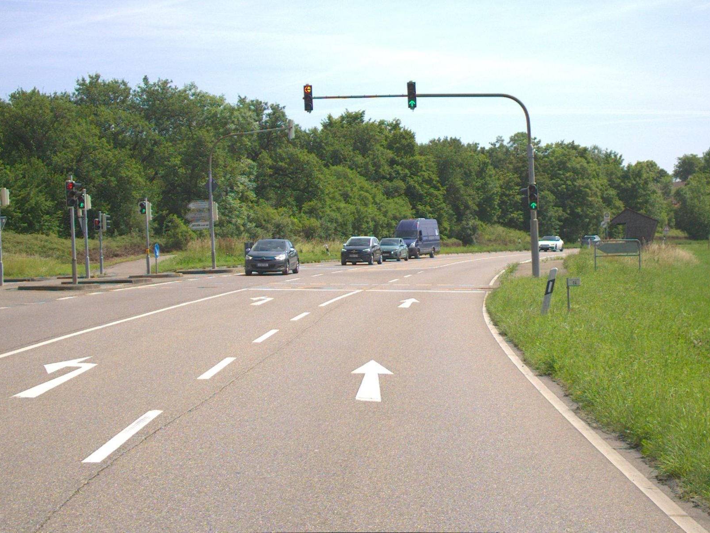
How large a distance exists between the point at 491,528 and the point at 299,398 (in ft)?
21.7

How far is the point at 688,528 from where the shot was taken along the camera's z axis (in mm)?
8303

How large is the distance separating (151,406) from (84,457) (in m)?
3.20

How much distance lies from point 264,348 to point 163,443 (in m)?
9.67

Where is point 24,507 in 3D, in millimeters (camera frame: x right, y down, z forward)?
(-1882, 1360, 8668)

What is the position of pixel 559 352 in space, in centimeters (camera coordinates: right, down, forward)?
(254, 106, 1889)

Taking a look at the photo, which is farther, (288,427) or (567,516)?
(288,427)

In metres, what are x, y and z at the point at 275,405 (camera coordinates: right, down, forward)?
(-0.73, 1.27, 14.01)

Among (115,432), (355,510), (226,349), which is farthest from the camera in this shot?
(226,349)

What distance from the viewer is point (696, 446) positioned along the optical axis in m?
10.0

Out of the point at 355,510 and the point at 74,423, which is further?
the point at 74,423

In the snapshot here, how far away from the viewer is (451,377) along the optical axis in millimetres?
17175

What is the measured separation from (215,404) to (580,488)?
509 centimetres

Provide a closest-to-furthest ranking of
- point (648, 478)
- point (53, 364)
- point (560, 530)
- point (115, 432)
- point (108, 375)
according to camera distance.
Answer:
point (560, 530), point (648, 478), point (115, 432), point (108, 375), point (53, 364)

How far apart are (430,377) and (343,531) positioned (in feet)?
29.9

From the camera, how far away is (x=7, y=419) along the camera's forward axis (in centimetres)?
1269

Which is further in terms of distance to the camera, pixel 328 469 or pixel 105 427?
pixel 105 427

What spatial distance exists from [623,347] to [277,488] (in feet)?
32.9

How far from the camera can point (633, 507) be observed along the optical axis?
8819 mm

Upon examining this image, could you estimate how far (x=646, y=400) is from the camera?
12710 mm

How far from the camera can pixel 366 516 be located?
27.9 ft

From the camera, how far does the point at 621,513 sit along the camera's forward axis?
8686mm

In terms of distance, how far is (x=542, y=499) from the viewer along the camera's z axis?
29.8 ft
